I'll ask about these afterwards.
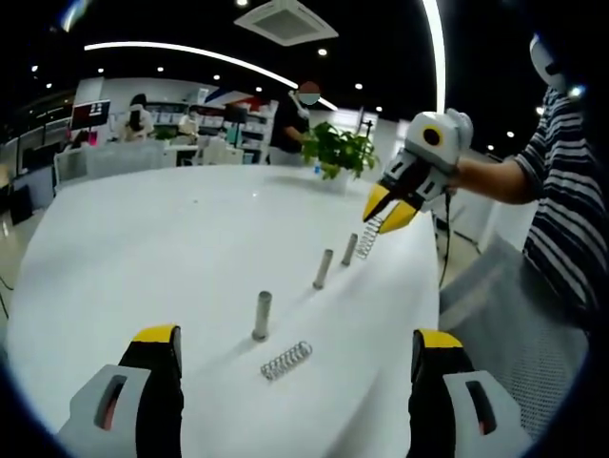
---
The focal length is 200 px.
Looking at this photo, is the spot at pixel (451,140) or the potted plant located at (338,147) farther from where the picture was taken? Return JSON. {"value": "potted plant located at (338,147)"}
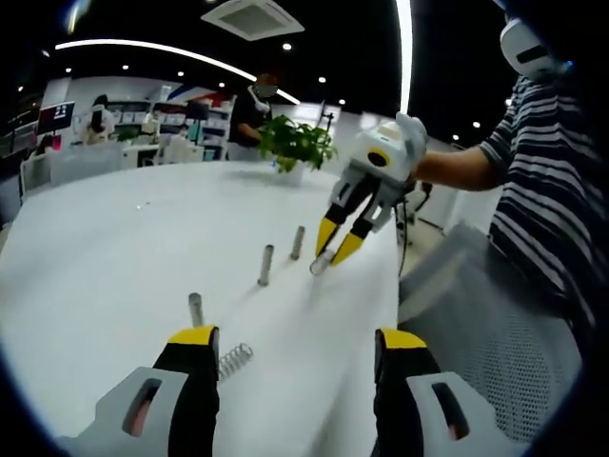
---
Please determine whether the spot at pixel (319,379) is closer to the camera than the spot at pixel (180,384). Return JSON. {"value": false}
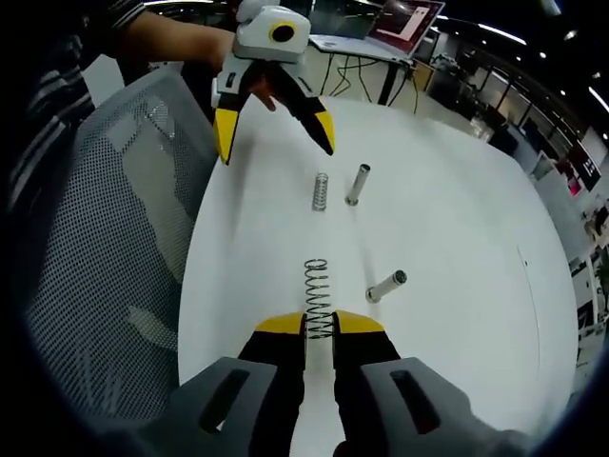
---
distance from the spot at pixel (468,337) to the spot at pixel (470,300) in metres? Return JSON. {"value_m": 0.051}
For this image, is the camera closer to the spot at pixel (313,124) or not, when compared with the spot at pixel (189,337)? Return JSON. {"value": false}
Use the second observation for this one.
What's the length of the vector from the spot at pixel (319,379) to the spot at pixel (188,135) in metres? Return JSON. {"value_m": 4.297}
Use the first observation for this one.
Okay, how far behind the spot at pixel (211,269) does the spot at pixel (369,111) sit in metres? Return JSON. {"value_m": 3.785}
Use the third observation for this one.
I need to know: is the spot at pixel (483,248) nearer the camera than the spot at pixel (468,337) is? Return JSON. {"value": false}
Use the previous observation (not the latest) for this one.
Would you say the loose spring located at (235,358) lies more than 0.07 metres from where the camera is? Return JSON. {"value": true}
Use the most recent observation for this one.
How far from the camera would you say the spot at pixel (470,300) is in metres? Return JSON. {"value_m": 0.189}
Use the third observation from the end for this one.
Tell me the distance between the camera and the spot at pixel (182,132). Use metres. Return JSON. {"value_m": 2.976}
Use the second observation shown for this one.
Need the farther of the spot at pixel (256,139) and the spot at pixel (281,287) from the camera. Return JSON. {"value": "spot at pixel (256,139)"}
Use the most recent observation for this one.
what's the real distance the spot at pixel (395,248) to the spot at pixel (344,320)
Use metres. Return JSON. {"value_m": 0.151}
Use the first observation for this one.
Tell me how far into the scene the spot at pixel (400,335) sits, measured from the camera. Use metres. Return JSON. {"value_m": 0.211}
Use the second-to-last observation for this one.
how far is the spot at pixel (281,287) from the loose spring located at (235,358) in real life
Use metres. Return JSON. {"value_m": 0.129}
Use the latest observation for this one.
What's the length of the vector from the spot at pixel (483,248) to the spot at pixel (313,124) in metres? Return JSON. {"value_m": 0.317}
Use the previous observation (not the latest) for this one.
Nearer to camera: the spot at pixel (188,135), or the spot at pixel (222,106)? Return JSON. {"value": "spot at pixel (188,135)"}
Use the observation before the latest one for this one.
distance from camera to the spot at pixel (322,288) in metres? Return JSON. {"value_m": 0.286}
